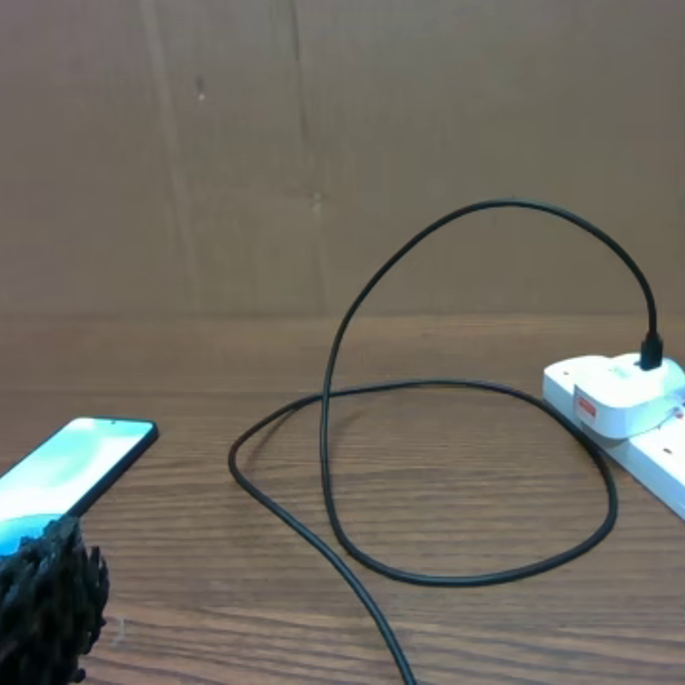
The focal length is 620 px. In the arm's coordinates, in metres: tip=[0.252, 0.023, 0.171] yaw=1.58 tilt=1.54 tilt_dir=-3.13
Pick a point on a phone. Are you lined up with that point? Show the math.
Phone: at (54, 484)
Spot straight below the gripper: below the image
Error right in the image ≈ -0.250 m
Error up in the image ≈ 0.247 m
Image right, in the arm's axes = (cos(yaw), sin(yaw)) = (cos(1.58), sin(1.58)) = (-0.009, 1.000)
Image up, in the arm's axes = (-sin(yaw), cos(yaw)) = (-1.000, -0.009)
Move = error right × image right + error up × image up = -0.250 × (-0.009, 1.000) + 0.247 × (-1.000, -0.009) = (-0.245, -0.252) m
Target = tip + move = (0.252, 0.023) + (-0.245, -0.252) = (0.007, -0.229) m
Length of the move = √((-0.245)² + (-0.252)²) = 0.351 m
Lined up (within 0.02 m)? 0.351 ≥ 0.02, so no
